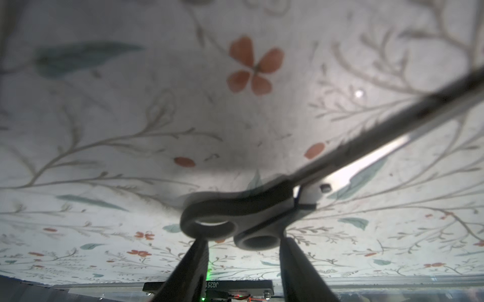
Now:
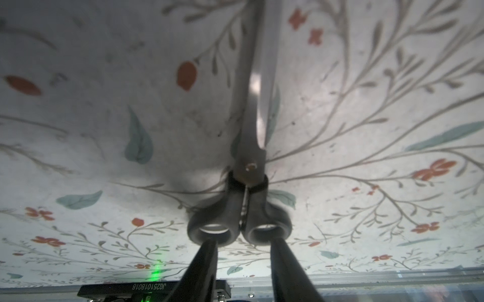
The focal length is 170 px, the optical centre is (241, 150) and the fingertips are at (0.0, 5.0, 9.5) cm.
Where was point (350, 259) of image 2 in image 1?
[401, 265]
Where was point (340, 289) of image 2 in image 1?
[382, 289]
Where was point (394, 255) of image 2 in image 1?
[448, 262]
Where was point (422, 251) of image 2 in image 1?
[478, 259]
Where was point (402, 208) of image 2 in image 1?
[470, 228]
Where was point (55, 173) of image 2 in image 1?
[173, 211]
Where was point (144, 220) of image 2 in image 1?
[225, 239]
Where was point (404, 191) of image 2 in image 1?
[478, 216]
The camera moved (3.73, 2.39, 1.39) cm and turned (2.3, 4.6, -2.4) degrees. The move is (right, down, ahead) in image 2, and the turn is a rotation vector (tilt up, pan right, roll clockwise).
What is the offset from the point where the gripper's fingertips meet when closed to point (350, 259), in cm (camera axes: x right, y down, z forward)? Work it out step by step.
Same point in image 1: (401, 265)
Lens distortion: small
Corrected for the turn = (401, 265) rotated by (-2.3, -4.6, 2.4) degrees = (376, 273)
Shift in x = 376 - 350 = 26 px
Pixels from centre = 376 - 241 = 135 px
Depth = (focal length * move right - pixels from centre * move ahead) / shift = (170 * 3.73 - 135 * 1.39) / 26 = (634.1 - 187.65) / 26 = 446.45 / 26 = 17.2 cm
Right of the camera ~ 11.1 cm
Down from the camera ~ 10.4 cm
Offset = (right, down, depth) - fingertips = (11.1, 10.4, 17.2) - (0.0, 5.0, 9.5) = (11.1, 5.4, 7.7) cm
Between the fingers? no
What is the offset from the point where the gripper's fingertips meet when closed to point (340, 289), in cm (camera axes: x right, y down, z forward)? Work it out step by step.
Same point in image 1: (382, 289)
Lens distortion: small
Corrected for the turn = (382, 289) rotated by (-2.3, -4.6, 2.4) degrees = (359, 297)
Shift in x = 359 - 340 = 19 px
Pixels from centre = 359 - 241 = 118 px
Depth = (focal length * move right - pixels from centre * move ahead) / shift = (170 * 3.73 - 118 * 1.39) / 19 = (634.1 - 164.02) / 19 = 470.08 / 19 = 24.7 cm
Right of the camera ~ 14.5 cm
Down from the camera ~ 19.0 cm
Offset = (right, down, depth) - fingertips = (14.5, 19.0, 24.7) - (0.0, 5.0, 9.5) = (14.5, 14.0, 15.2) cm
Between the fingers? no
